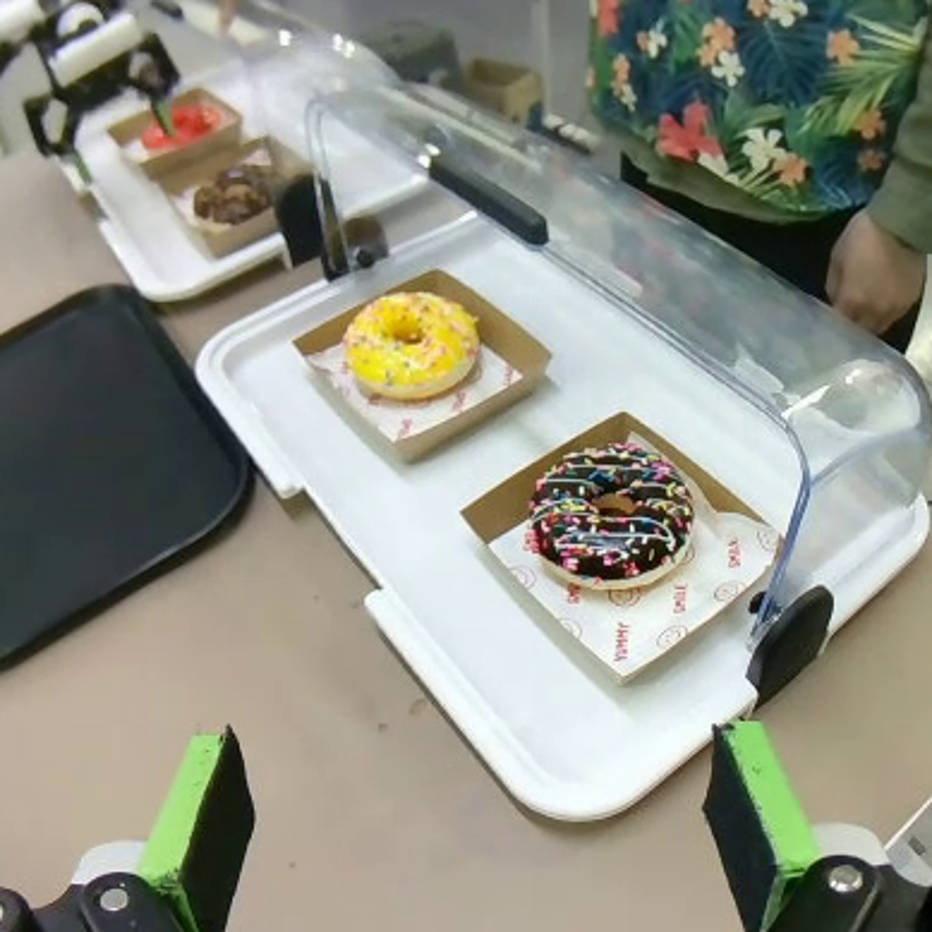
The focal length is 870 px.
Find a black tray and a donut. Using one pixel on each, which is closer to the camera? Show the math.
Black tray: at (65, 461), depth ~ 57.3 cm
Donut: at (614, 513), depth ~ 47.8 cm
Comparison: 47.8 < 57.3
Closer to the camera: donut
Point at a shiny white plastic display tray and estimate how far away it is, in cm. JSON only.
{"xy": [576, 743], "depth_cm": 42.3}
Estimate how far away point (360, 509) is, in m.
0.524
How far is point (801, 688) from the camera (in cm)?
43.6
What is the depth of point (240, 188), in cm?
75.8
